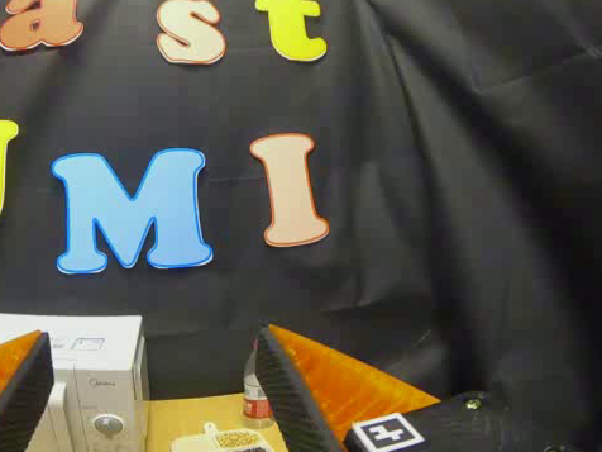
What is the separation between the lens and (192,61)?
2.993 ft

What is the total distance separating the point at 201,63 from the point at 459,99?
0.679 meters

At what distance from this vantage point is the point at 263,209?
95.6 cm

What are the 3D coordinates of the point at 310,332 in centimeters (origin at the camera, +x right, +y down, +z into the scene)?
(3.8, 29.1, 97.1)

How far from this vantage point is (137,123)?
0.845 meters

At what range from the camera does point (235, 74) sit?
3.140ft

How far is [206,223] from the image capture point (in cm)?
89.9

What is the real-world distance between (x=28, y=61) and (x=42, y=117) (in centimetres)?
18.3

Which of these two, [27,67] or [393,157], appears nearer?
[27,67]

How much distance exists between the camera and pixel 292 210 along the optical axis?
38.52 inches

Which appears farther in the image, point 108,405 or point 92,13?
point 92,13

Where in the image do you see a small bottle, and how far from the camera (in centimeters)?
(252, 394), 70.2 centimeters

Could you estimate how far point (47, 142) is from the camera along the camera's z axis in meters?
0.754

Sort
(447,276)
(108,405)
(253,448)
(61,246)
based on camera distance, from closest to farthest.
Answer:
1. (108,405)
2. (253,448)
3. (61,246)
4. (447,276)

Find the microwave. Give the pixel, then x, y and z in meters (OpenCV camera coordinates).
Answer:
(85,393), at (-0.262, 0.271, 0.453)

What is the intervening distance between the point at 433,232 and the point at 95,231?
0.837m

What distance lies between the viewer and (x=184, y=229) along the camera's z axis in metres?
0.874

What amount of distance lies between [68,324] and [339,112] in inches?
34.45

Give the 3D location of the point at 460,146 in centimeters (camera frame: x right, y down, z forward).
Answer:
(42.5, -20.4, 97.7)
